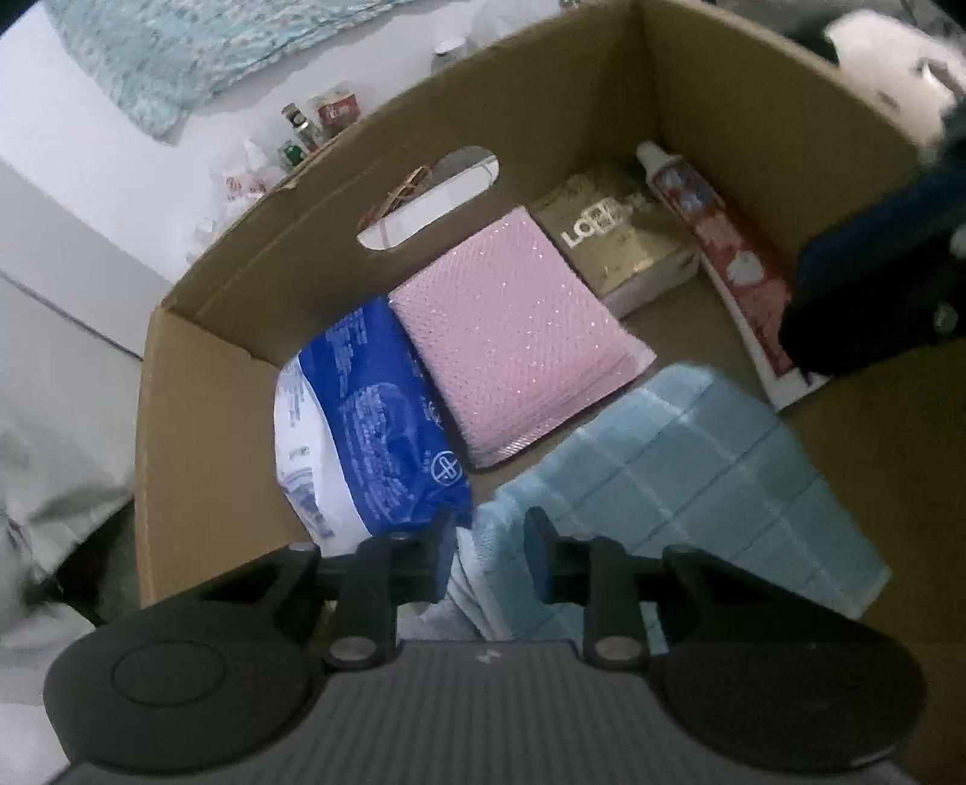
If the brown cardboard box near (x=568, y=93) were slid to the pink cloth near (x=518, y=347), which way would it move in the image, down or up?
down
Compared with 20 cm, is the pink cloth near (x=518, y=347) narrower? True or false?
true
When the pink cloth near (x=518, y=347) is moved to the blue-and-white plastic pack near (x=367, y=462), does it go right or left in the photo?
left
